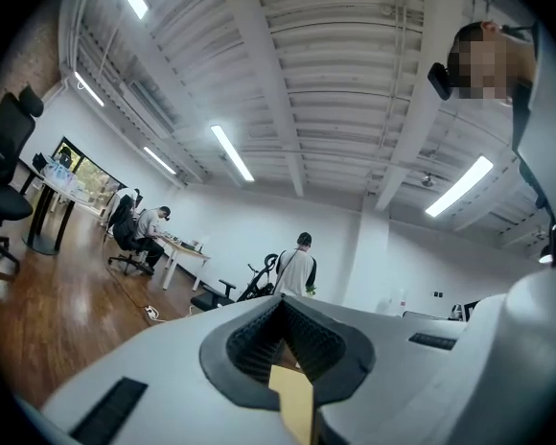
Tell me the distance between the camera and the point at (332, 100).

4.1 feet

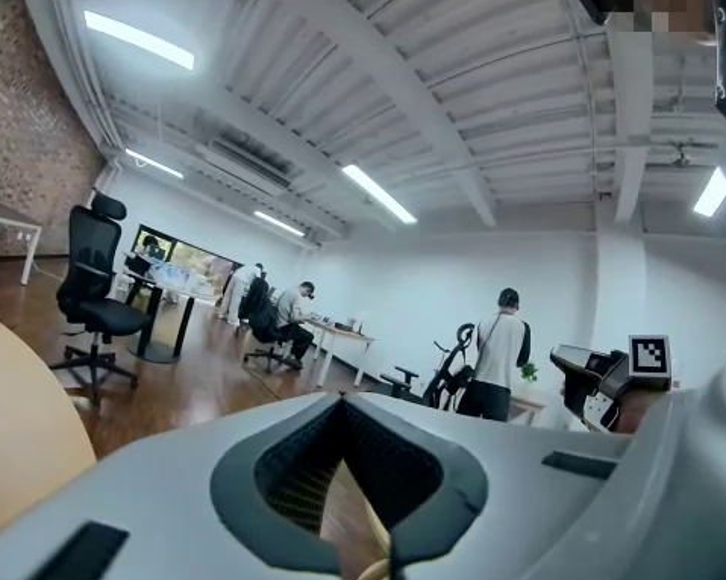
Tell me the distance between the camera and the point at (414, 208).

11.3 feet

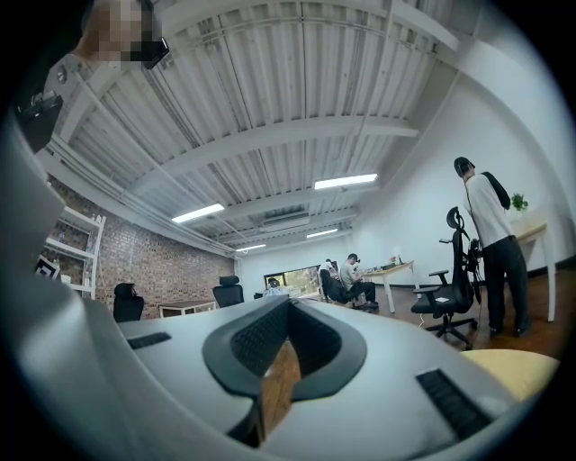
Tell me the distance between the camera and the point at (311, 106).

4.5 feet

